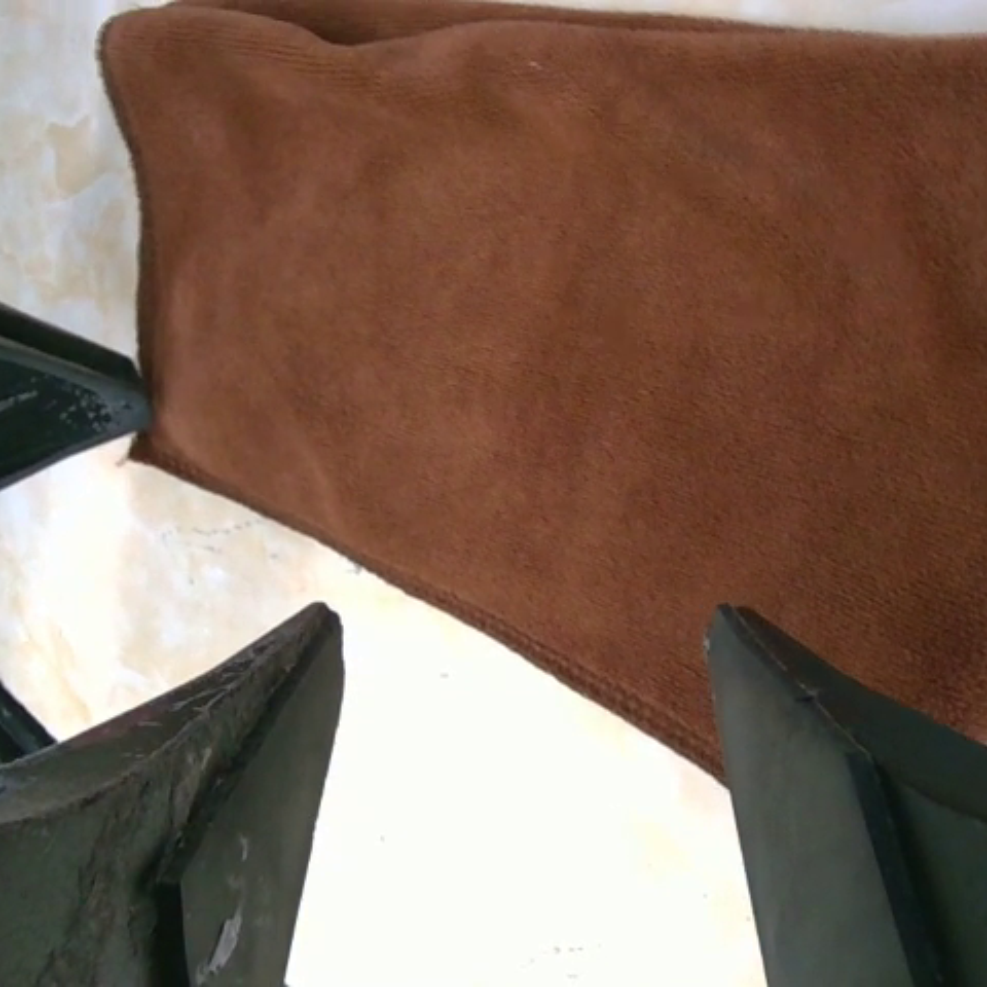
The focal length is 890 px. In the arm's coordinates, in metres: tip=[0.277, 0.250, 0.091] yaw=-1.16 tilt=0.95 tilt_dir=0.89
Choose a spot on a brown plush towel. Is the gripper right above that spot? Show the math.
Brown plush towel: at (667, 317)
Where the gripper would land: (703, 570)
Offset right in the picture ≈ -0.009 m
Offset up in the picture ≈ 0.060 m
Picture right, in the arm's axes = (cos(yaw), sin(yaw)) = (cos(-1.16), sin(-1.16)) = (0.399, -0.917)
Picture up, in the arm's axes = (-sin(yaw), cos(yaw)) = (0.917, 0.399)
Move = offset right × picture right + offset up × picture up = -0.009 × (0.399, -0.917) + 0.060 × (0.917, 0.399) = (0.051, 0.032) m
Target = tip + move = (0.277, 0.250) + (0.051, 0.032) = (0.328, 0.282) m
Length of the move = √(0.051² + 0.032²) = 0.060 m
Lined up (within 0.02 m)? 0.060 ≥ 0.02, so no
